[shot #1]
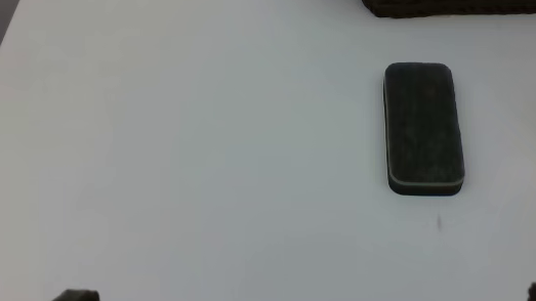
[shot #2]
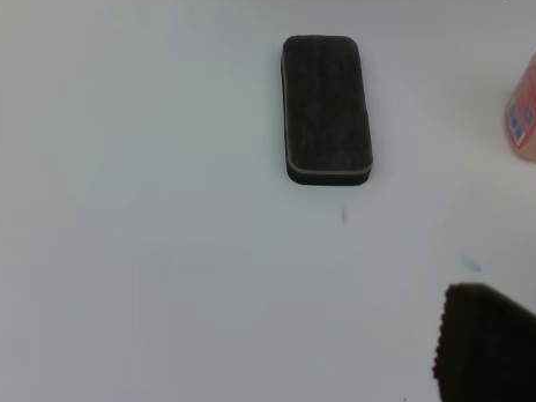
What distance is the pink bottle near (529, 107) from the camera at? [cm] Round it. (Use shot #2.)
41
